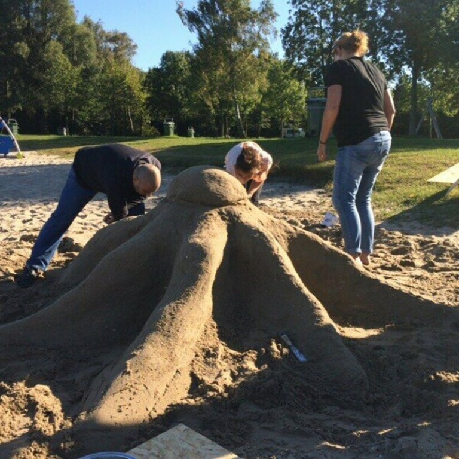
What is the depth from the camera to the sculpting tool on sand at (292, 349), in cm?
342.7
